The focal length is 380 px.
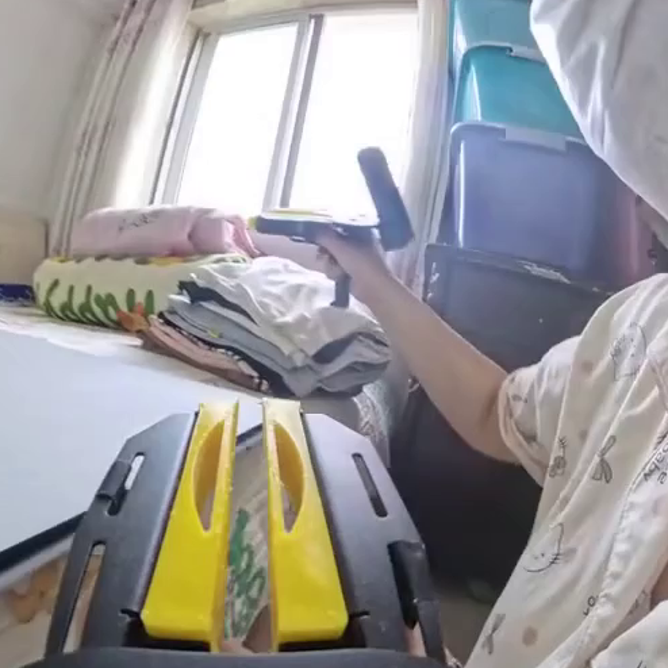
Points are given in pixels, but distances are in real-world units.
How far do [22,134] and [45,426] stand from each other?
4991 millimetres

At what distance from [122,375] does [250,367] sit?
19.39 inches

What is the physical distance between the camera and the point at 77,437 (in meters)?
0.428

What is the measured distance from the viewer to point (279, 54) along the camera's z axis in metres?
3.708

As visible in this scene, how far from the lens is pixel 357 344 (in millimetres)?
1429

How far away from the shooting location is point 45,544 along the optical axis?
217 millimetres

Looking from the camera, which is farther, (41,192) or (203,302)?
(41,192)

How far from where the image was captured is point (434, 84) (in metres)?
2.858

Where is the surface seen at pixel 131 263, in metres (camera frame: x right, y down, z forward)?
(-1.331, -0.518, 2.295)

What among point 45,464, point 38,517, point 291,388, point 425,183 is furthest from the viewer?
point 425,183

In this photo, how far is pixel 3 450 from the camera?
32.0 cm

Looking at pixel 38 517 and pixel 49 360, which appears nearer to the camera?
pixel 38 517

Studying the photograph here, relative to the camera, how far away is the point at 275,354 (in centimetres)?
125.7

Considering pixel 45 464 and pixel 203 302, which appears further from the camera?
pixel 203 302

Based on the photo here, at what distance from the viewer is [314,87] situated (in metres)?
3.602

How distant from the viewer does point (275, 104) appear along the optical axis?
3694 mm

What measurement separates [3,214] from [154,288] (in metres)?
3.163

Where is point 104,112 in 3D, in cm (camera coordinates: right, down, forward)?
(-240.9, -263.8, 341.2)

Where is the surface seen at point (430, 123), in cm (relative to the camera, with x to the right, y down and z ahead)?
(84.9, -172.8, 290.3)

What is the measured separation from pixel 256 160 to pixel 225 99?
100.1 centimetres

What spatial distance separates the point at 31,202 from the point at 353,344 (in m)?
4.618

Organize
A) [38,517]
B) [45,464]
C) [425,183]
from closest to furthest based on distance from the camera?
[38,517], [45,464], [425,183]

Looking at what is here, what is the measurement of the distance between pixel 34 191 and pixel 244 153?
2.682 meters
